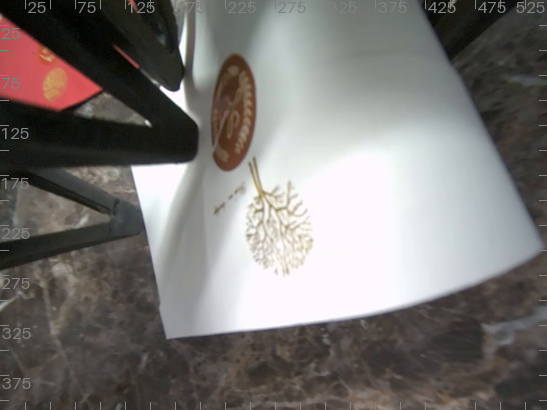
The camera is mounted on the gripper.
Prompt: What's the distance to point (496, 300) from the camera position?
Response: ~73 mm

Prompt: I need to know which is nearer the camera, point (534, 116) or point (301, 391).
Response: point (534, 116)

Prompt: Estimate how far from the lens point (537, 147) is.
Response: ~71 mm

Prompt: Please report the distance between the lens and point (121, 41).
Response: ~73 mm

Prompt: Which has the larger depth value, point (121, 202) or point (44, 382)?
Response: point (44, 382)

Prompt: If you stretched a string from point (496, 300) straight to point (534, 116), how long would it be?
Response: ~62 mm

